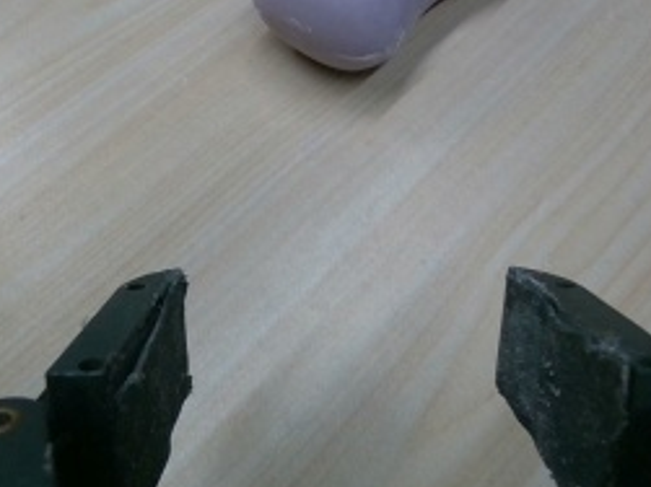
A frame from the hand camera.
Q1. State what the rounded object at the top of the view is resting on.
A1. It is resting on the light wood-look surface.

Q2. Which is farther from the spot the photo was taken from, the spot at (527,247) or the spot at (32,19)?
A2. the spot at (32,19)

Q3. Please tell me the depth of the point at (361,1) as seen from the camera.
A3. ~153 mm

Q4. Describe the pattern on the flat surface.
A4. It has a pale, streaky wood-grain pattern.

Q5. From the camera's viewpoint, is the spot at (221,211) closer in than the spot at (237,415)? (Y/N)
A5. N

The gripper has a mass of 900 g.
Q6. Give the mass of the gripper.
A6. The gripper has a mass of 900 g.

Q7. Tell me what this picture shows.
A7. Two dark gripper jaws are held open above a light wood-look surface, with part of a smooth, rounded purple object at the top edge.

